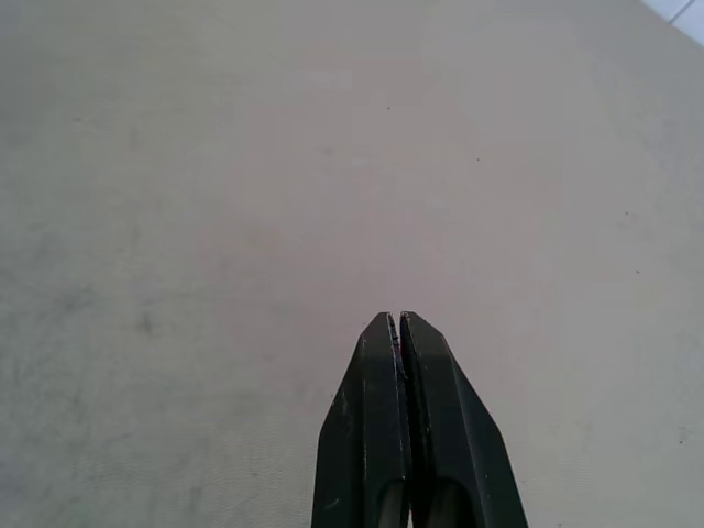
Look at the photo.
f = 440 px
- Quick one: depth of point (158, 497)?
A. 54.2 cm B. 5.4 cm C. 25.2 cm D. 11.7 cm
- D
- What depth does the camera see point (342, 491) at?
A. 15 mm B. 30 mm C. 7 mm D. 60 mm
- D
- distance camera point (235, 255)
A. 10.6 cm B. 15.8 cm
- B
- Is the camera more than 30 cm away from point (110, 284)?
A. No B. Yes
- A
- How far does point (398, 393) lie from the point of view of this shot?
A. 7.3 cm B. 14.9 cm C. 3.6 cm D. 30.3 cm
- A
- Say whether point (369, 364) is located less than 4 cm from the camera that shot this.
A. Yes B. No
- B
